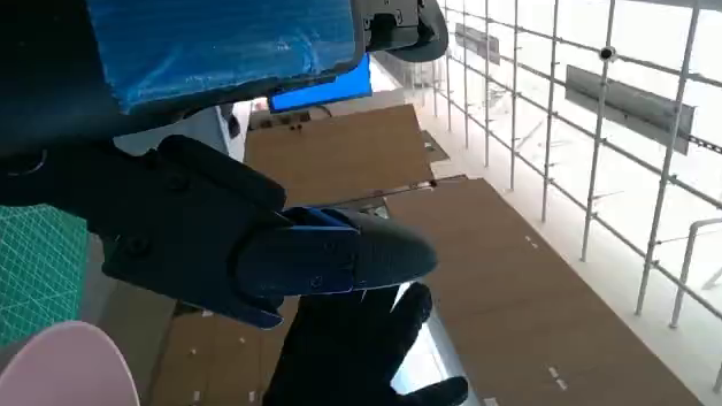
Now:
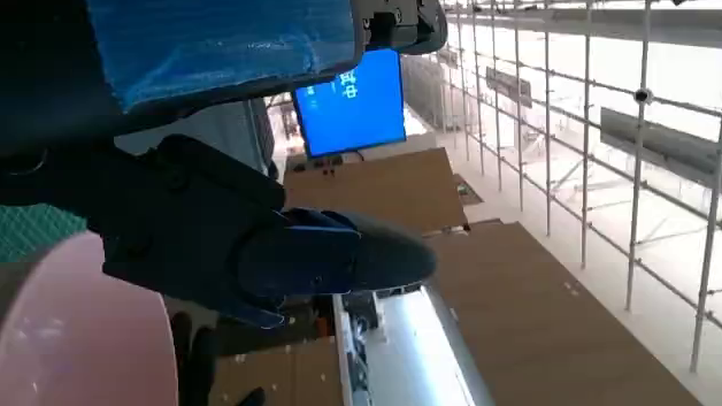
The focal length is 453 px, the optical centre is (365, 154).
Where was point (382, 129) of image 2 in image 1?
[348, 86]
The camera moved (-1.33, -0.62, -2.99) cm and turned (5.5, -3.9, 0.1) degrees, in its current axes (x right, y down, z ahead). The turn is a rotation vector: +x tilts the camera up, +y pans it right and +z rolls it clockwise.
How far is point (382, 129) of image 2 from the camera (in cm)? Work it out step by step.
Match in image 1: (348, 86)
Lens distortion: small
Corrected for the turn = (348, 86) rotated by (-5.5, 3.9, -0.1) degrees = (379, 130)
Shift in x = 379 - 382 = -3 px, too small to triangulate
Depth: about 147.2 cm
